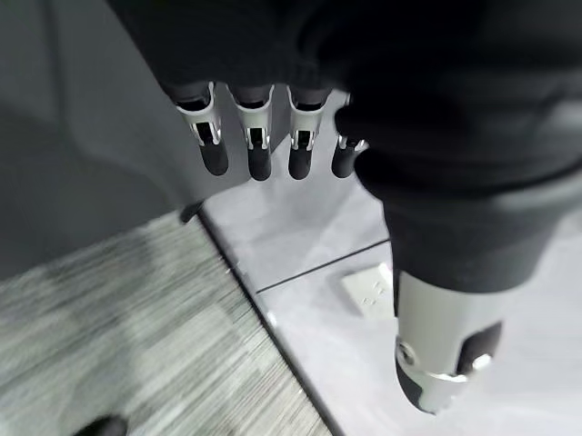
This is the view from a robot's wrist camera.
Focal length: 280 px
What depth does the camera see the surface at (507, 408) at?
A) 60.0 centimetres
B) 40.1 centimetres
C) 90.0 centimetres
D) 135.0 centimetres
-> B) 40.1 centimetres
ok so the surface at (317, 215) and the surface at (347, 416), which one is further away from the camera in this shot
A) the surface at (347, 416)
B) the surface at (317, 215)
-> A) the surface at (347, 416)
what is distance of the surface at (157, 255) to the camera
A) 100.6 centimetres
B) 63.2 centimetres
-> B) 63.2 centimetres
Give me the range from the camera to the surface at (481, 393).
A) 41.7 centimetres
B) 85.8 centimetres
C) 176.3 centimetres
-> A) 41.7 centimetres
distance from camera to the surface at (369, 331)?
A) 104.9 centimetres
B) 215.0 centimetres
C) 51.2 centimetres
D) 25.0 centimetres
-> C) 51.2 centimetres
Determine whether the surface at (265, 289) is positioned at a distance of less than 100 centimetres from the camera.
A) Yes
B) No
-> A) Yes
